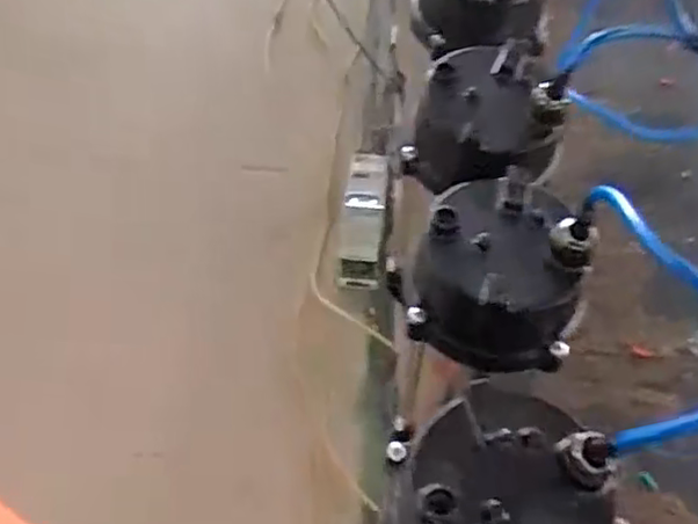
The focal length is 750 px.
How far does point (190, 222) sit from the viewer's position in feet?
6.051

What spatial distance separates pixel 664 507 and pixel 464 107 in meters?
0.388

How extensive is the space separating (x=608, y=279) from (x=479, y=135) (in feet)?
0.859

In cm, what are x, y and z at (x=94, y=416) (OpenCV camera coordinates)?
(-57.1, 34.5, 171.6)

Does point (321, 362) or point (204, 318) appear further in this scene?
point (204, 318)

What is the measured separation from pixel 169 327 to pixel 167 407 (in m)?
0.211

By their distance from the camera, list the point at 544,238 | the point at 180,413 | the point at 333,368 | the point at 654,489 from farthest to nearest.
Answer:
the point at 180,413 > the point at 333,368 > the point at 654,489 > the point at 544,238

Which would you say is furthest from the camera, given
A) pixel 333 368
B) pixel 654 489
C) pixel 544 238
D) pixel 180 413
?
pixel 180 413

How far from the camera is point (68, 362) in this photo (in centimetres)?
175.3

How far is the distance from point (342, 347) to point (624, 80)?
2.605 ft

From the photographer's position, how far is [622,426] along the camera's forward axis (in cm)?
70.3

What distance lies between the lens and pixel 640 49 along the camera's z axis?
83.3 cm

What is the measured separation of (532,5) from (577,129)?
10.38 inches

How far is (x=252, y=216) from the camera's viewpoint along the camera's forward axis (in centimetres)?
184.0

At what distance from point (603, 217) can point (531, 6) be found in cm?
21.9

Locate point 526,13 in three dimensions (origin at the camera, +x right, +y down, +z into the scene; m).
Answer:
(0.153, -0.214, 0.634)

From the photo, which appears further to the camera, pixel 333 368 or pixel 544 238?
pixel 333 368

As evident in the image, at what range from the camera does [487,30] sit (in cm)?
65.5

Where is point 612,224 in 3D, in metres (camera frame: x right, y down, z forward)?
(0.257, -0.037, 0.727)

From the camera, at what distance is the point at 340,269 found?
5.294 ft

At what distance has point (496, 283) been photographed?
0.467m

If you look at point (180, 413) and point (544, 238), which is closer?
point (544, 238)

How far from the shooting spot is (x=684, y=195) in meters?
0.865
